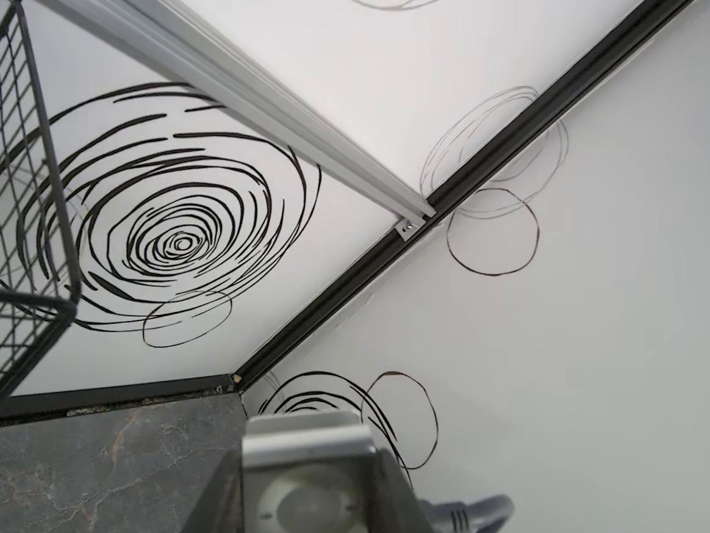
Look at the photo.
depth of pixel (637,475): 50 cm
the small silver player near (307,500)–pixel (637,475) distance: 54 cm
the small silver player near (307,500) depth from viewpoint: 9 cm
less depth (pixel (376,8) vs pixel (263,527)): Pixel (263,527)
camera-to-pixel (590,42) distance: 52 cm
